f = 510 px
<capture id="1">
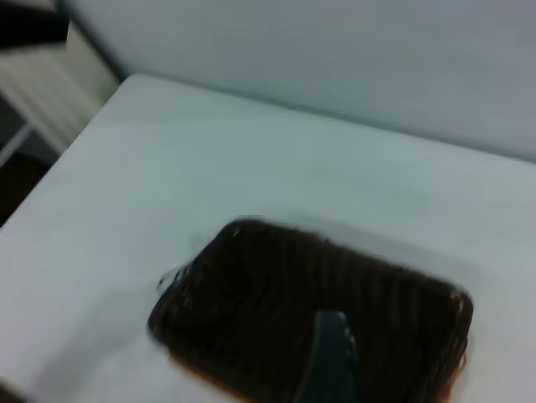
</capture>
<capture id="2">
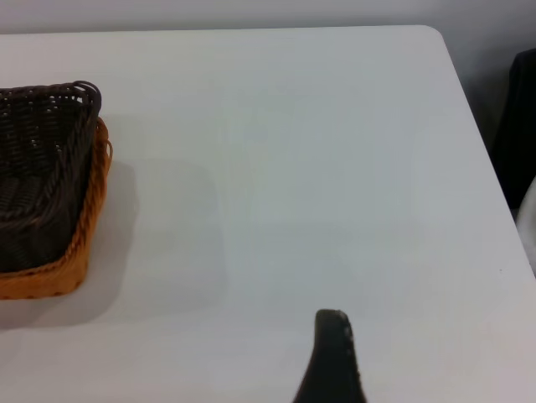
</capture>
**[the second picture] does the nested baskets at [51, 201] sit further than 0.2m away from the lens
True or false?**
true

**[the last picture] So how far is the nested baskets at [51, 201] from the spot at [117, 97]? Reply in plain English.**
The 3D distance between the nested baskets at [51, 201] and the spot at [117, 97] comes to 0.308m.

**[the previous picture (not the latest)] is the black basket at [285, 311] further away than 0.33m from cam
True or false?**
true

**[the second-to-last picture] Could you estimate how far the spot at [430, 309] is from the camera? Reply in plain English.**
The camera sees the spot at [430, 309] at a depth of 0.541m.

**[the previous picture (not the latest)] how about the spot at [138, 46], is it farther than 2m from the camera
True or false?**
false

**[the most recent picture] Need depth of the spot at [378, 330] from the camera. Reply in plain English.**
Along the camera's viewing axis, the spot at [378, 330] is 0.480m out.

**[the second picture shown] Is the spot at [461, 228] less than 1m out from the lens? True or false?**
true

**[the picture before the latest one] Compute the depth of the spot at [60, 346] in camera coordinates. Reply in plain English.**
The camera's distance to the spot at [60, 346] comes out to 0.739m.

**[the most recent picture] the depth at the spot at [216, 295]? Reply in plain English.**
The spot at [216, 295] has a depth from the camera of 0.500m.

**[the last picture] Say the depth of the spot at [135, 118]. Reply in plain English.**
As far as I can tell, the spot at [135, 118] is 0.637m from the camera.

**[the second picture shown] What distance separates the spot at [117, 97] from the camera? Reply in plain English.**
The spot at [117, 97] lies at roughly 0.660m from the camera.

